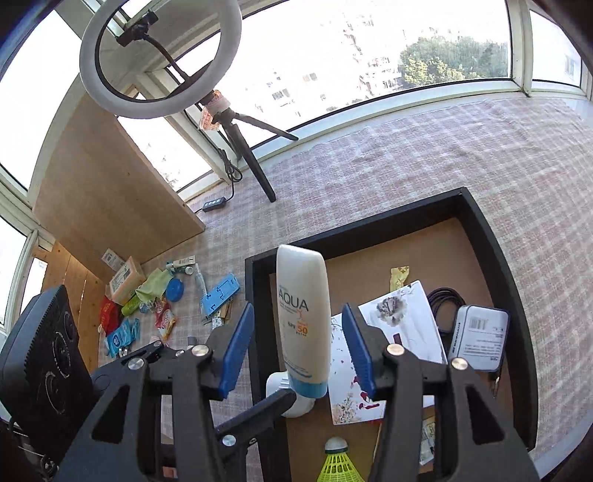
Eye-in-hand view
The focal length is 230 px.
Depth of pixel x=327, y=409 from the viewer? Roughly is fine. Tell me briefly. Pixel x=327, y=409 is at a depth of 221 mm.
Check if pixel x=411, y=79 is closer to camera than pixel x=168, y=111. (Y/N) N.
What is the distance between the camera and pixel x=296, y=61? Roughly is fine. Tell me briefly. Pixel x=296, y=61 sits 334 mm from the camera.
Which one is deeper in the image, pixel x=381, y=408 or pixel x=218, y=301? Tell me briefly. Comparing pixel x=218, y=301 with pixel x=381, y=408, the object at greater depth is pixel x=218, y=301.
What depth would a depth sensor at the camera report for pixel x=152, y=241? Roughly is fine. Tell me briefly. The distance between the lens and pixel x=152, y=241 is 471 mm.
how far away is pixel x=152, y=241 from pixel x=218, y=301
Roughly is fine. Tell me briefly. As the crow flies, pixel x=218, y=301 to pixel x=152, y=241 is 278 mm.
Please give distance of pixel x=168, y=111 from pixel x=327, y=409. Roughly is fine. Tell me briefly. The straight-line distance between pixel x=168, y=111 and pixel x=327, y=409 is 457 mm.
